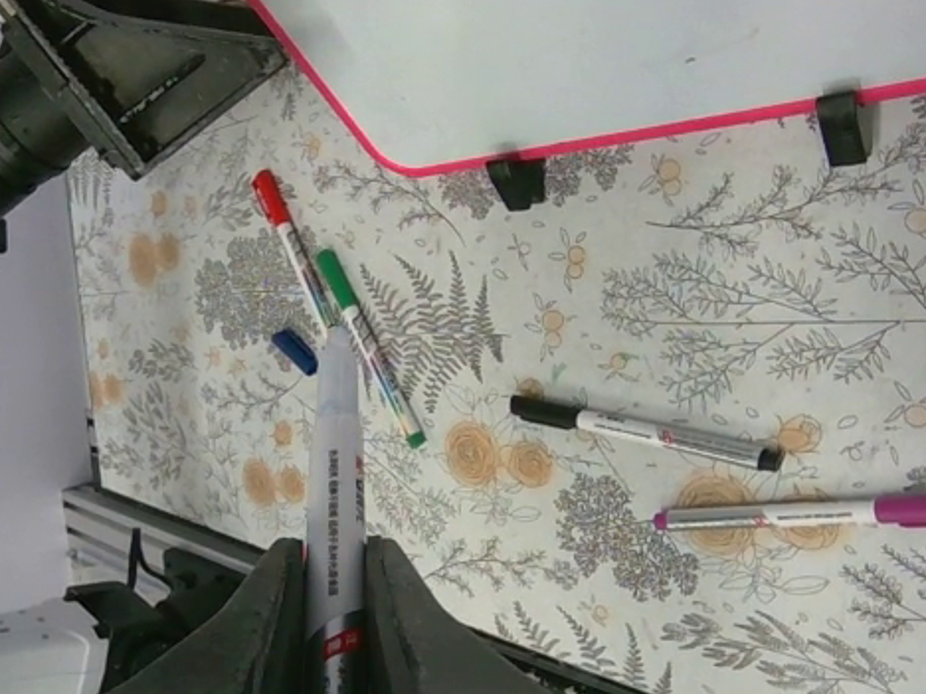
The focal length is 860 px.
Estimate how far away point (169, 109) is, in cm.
38.5
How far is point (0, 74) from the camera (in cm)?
40.2
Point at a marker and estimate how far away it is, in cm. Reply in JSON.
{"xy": [556, 414], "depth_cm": 45.5}
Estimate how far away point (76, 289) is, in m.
0.905
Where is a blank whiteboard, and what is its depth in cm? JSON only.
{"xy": [481, 58], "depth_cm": 39.4}
